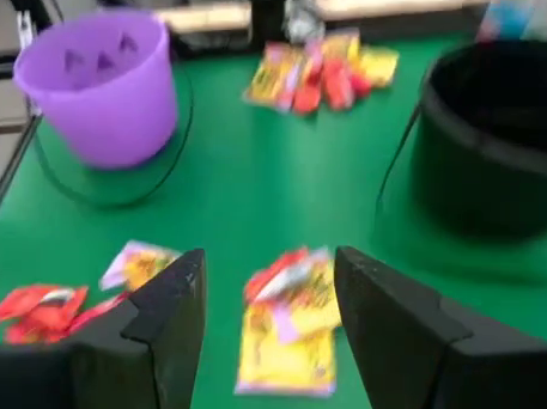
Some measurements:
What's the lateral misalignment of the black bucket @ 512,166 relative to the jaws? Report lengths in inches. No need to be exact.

Right by 7 inches

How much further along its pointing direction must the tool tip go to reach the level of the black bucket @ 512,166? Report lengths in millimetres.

170 millimetres

